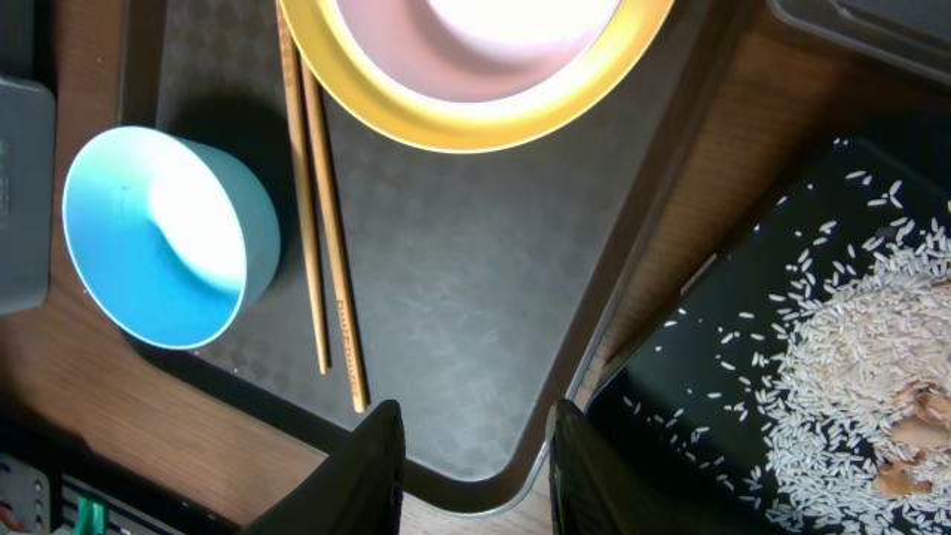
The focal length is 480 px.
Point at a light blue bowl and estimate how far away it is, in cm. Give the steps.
Pixel: (170, 220)
Opposite edges: (93, 300), (234, 159)
Size in pixels = √((234 - 93)² + (300 - 159)²) = 199 px
Actual size ≈ 11.6 cm
Depth = focal length · actual size / size in pixels = 480 · 11.6 / 199 = 28.0 cm
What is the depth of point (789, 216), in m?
0.21
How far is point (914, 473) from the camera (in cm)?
22.4
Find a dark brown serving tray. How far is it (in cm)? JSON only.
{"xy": [497, 237], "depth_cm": 25.1}
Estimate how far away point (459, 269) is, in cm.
26.1
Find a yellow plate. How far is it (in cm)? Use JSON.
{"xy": [448, 127], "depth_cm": 23.2}
